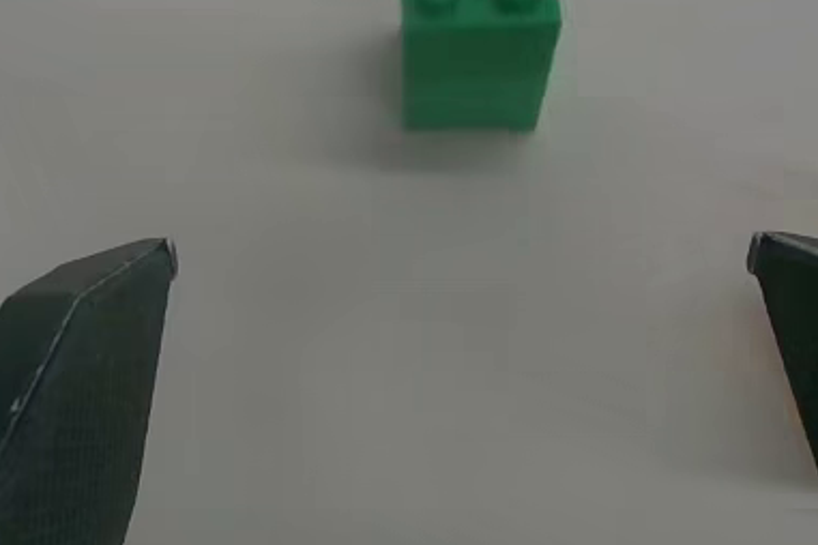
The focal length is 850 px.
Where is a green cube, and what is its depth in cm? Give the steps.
Location: (479, 16)
Opposite edges: (402, 21), (559, 18)
Apparent size = sqrt((559 - 402)^2 + (21 - 18)^2) = 157 px
Physical size: about 2.8 cm
Depth = focal length * physical size / apparent size = 850 * 2.8 / 157 = 15.2 cm
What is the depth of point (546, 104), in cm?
18.4
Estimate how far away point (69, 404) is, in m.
0.07
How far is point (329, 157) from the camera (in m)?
0.18
